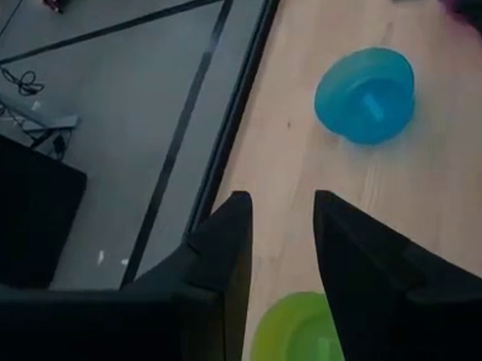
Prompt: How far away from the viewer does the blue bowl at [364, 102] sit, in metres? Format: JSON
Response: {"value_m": 0.50}

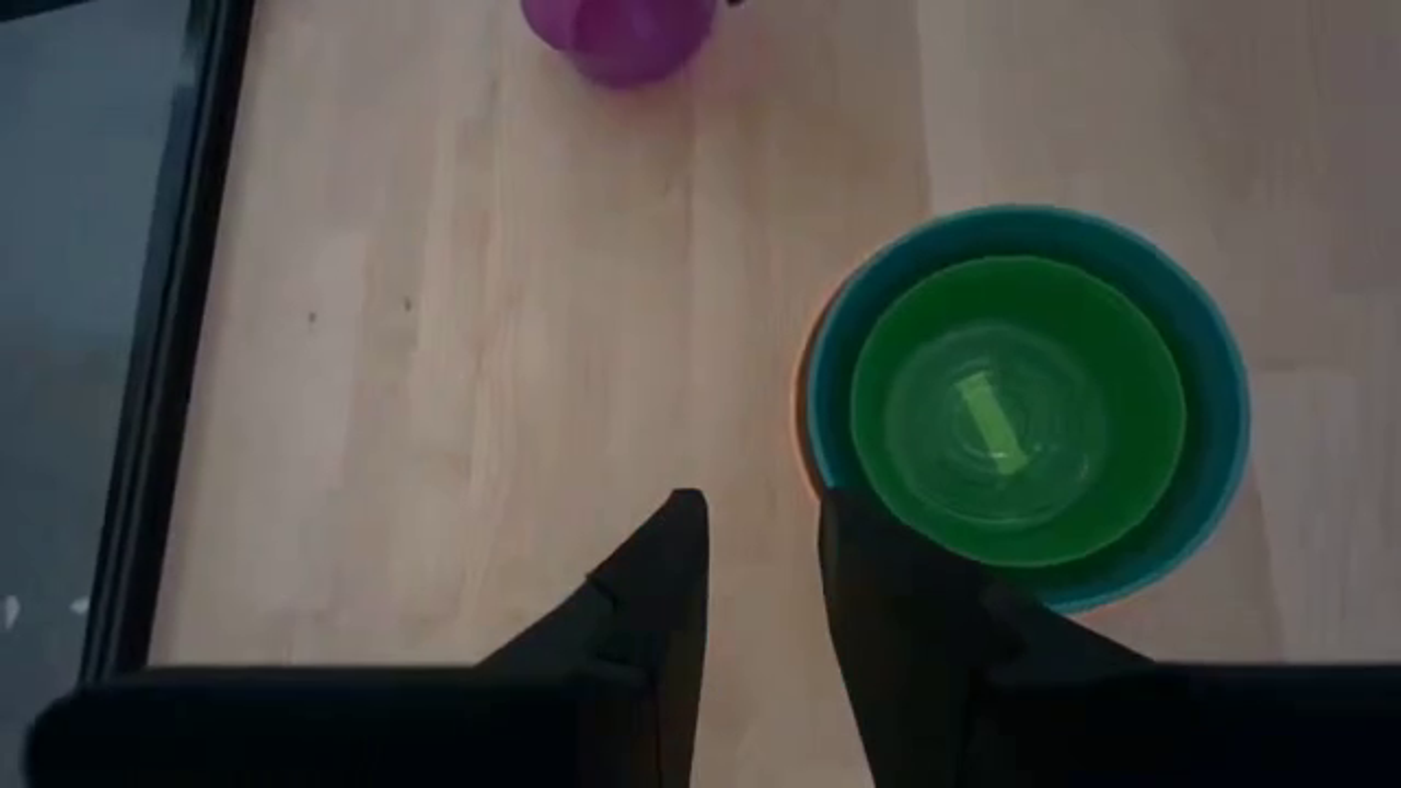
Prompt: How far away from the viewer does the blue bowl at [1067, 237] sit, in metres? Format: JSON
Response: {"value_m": 0.27}

